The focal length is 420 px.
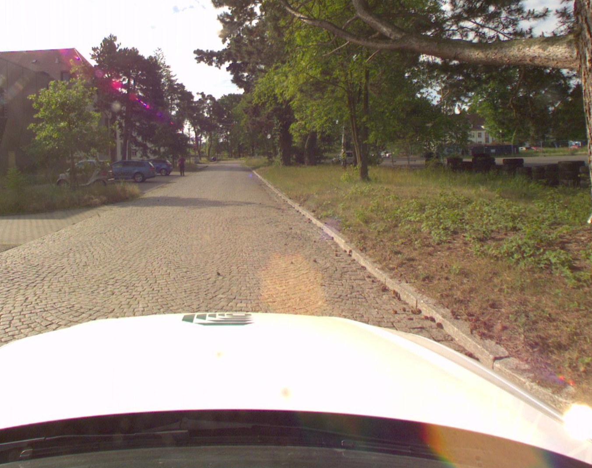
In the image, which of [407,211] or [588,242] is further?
[407,211]

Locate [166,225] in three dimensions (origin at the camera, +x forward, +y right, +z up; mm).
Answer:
(9172, -2897, 142)

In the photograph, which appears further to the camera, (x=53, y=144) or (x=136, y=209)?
(x=53, y=144)

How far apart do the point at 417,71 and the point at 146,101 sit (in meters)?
43.3

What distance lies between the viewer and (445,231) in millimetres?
7051

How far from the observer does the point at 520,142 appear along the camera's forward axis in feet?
44.8

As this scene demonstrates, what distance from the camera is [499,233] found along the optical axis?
655 cm

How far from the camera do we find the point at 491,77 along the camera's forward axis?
13346mm

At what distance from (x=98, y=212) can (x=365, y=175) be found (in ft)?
33.6

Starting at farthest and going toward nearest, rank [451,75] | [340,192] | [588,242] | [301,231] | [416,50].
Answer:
[451,75]
[340,192]
[416,50]
[301,231]
[588,242]

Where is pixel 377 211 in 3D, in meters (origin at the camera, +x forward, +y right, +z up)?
(9.66, 1.64, 0.53)

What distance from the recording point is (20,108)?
3269 cm

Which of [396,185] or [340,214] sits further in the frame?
[396,185]

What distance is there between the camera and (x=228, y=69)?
3143 centimetres

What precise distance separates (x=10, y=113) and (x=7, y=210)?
27055mm

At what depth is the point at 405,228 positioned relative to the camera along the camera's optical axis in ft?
24.9

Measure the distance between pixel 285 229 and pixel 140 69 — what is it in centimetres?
5614

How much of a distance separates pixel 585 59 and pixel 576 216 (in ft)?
6.58

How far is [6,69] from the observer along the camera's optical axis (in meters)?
30.1

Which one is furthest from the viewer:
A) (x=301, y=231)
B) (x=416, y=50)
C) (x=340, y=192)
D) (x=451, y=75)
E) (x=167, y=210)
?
(x=451, y=75)

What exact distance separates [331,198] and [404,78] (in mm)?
10438

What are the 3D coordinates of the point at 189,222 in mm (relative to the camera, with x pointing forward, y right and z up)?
(9503, -2460, 238)

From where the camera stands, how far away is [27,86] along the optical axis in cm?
3384
